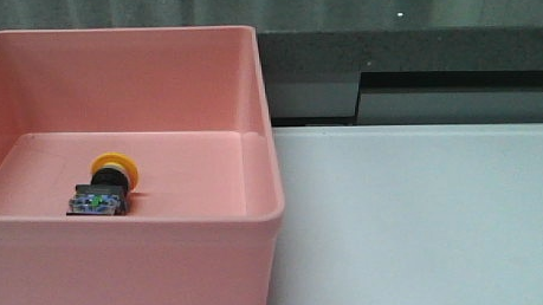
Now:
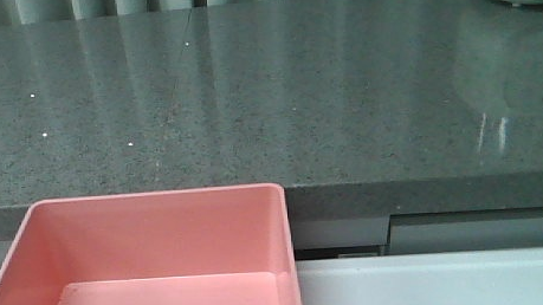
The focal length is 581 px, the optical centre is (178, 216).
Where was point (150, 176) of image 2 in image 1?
[120, 23]
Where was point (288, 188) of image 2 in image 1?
[260, 34]
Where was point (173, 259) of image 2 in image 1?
[137, 109]
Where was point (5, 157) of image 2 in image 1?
out of view
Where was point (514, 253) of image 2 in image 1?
[480, 125]
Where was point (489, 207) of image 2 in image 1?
[458, 69]
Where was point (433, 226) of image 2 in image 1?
[402, 93]
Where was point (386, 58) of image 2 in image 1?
out of view
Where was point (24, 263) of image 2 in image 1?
out of view
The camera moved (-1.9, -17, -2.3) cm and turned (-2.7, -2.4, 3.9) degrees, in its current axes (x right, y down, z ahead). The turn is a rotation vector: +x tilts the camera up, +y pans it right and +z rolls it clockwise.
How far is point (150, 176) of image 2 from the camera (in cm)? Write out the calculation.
Match in image 1: (120, 23)
Lens distortion: small
With the camera's turn undone = (120, 23) rotated by (2.7, 2.4, -3.9) degrees = (130, -3)
Shift in y = -3 - 176 = -179 px
Pixels from centre = -3 - 216 = -219 px
Depth = (focal length * move down - pixels from centre * move ahead) / shift = (581 * (-17) - (-219) * (-2.3)) / (-179) = (-9877 - 503.7) / (-179) = -10380.7 / (-179) = 58.0 cm
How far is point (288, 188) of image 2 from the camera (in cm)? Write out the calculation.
Match in image 1: (260, 34)
Lens distortion: small
With the camera's turn undone = (260, 34) rotated by (2.7, 2.4, -3.9) degrees = (273, -4)
Shift in y = -4 - 188 = -192 px
Pixels from centre = -4 - 216 = -220 px
Depth = (focal length * move down - pixels from centre * move ahead) / shift = (581 * (-17) - (-220) * (-2.3)) / (-192) = (-9877 - 506) / (-192) = -10383 / (-192) = 54.1 cm
